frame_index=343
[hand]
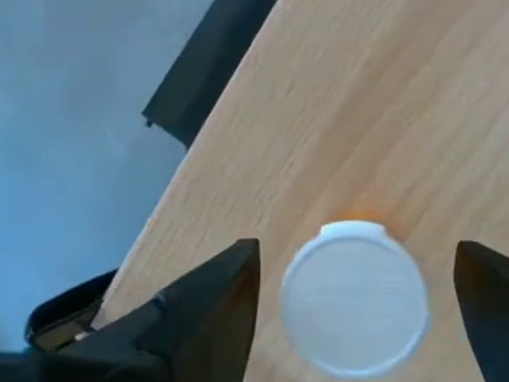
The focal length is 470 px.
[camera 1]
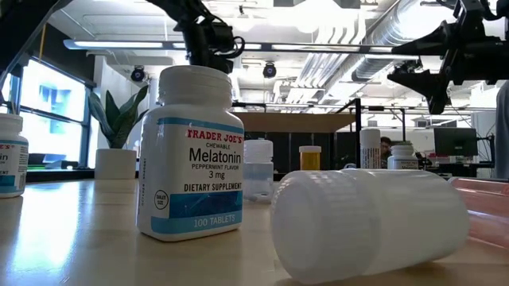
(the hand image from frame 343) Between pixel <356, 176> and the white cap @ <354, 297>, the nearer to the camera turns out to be the white cap @ <354, 297>.
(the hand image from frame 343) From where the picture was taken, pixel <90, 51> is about 83.6 cm away.
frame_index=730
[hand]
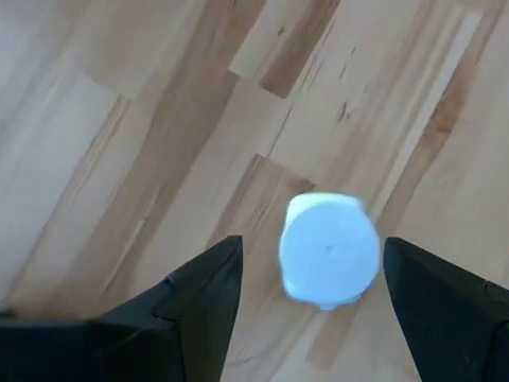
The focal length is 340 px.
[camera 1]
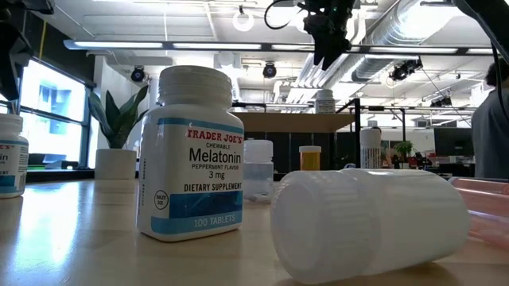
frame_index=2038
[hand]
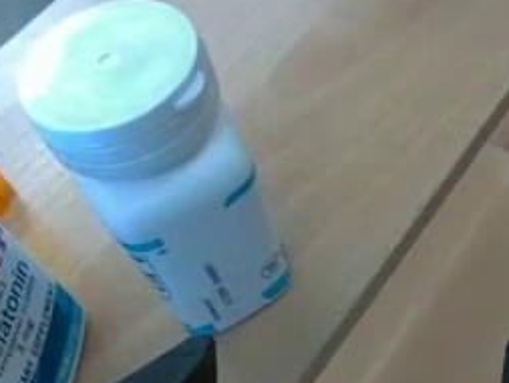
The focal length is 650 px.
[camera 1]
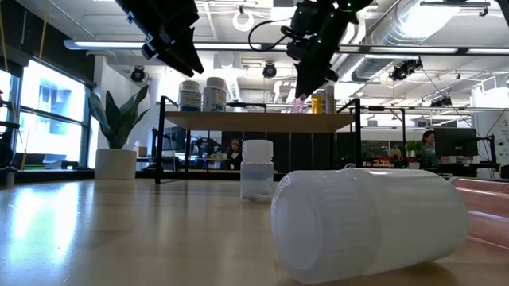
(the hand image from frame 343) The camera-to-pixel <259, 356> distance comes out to 14.8 cm.
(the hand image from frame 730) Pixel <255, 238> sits 21.4 cm from the camera.
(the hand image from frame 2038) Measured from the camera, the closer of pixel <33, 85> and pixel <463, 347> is pixel <33, 85>.
